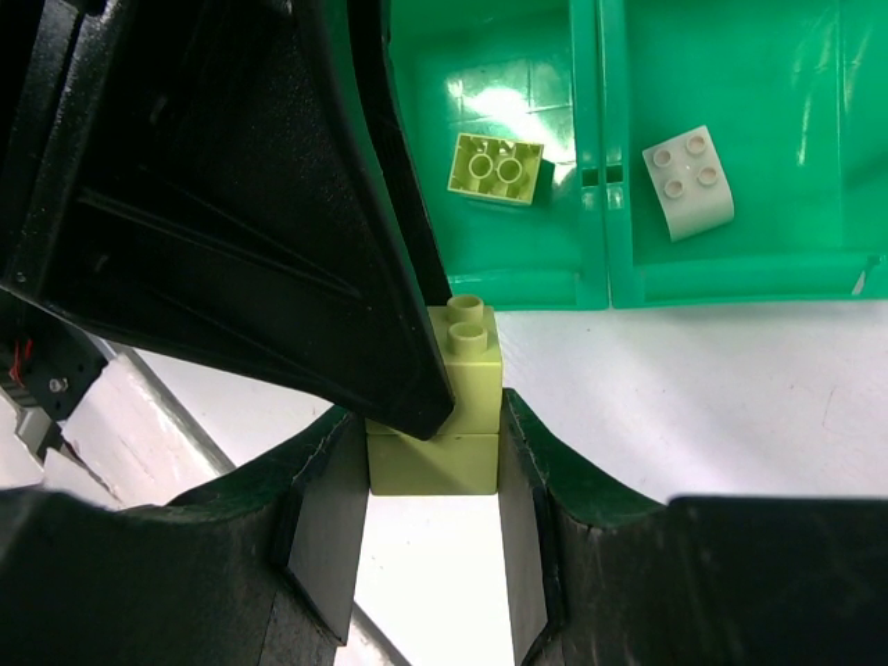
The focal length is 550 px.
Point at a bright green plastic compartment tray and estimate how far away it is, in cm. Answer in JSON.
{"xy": [590, 79], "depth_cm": 22.3}
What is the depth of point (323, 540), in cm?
9.0
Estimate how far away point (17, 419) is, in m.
0.463
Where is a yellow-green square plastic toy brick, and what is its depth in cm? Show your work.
Location: (497, 169)
Edges: (453, 161), (537, 175)
Apparent span = √((537 − 453)² + (175 − 161)²) = 85 px
Actual span ≈ 4.6 cm
Distance from the camera = focal length × actual span ÷ apparent span = 550 × 4.6 ÷ 85 = 29.8 cm
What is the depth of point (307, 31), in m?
0.079
